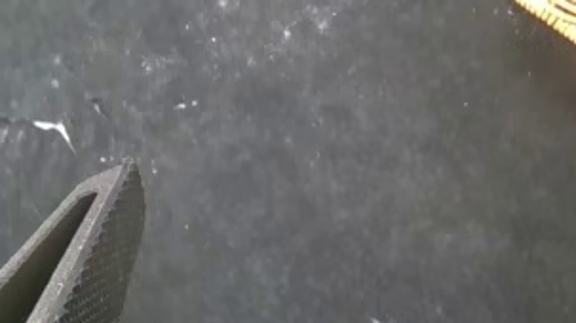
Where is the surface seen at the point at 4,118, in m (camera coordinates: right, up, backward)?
(-0.135, 0.020, -0.305)

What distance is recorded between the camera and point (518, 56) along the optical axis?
0.264 meters

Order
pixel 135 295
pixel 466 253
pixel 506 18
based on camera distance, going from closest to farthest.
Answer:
pixel 466 253, pixel 135 295, pixel 506 18

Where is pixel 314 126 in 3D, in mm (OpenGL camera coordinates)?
(12, 15, -269)

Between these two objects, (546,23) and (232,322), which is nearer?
(232,322)

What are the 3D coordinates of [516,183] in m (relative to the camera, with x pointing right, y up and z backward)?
(0.090, -0.009, -0.239)

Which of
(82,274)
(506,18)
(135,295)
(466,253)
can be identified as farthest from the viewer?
(506,18)

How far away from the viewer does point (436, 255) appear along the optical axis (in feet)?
0.766

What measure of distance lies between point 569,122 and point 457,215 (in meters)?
0.061

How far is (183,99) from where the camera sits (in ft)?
0.949

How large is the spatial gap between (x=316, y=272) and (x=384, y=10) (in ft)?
0.414

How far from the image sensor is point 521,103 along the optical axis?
25.4 cm

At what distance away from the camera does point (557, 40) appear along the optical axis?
0.263m

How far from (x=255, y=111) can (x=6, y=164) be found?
0.119 m

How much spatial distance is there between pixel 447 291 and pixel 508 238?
0.031 meters

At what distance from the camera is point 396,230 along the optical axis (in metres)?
0.241

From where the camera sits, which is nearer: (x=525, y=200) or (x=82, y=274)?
(x=82, y=274)

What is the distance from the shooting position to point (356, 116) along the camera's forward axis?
267 millimetres

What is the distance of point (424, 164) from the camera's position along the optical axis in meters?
0.251

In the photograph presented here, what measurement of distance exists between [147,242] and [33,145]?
0.261 ft

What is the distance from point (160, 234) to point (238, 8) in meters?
0.116

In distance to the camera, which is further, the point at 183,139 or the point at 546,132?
the point at 183,139

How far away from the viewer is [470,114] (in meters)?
0.256
